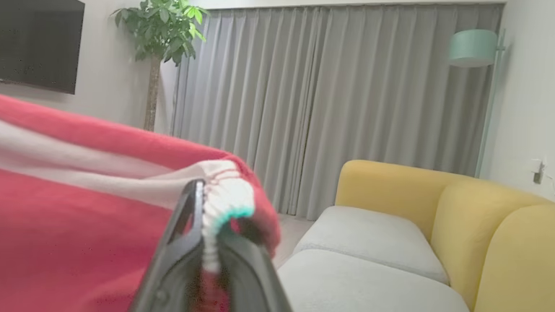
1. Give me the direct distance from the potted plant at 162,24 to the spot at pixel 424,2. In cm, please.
223.5 cm
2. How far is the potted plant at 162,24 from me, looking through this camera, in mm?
3026 mm
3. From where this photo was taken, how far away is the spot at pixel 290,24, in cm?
362.8 cm
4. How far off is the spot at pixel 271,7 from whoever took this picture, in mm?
3659 mm
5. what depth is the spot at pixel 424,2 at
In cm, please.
326.4 cm
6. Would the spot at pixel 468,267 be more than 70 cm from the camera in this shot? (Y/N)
Y
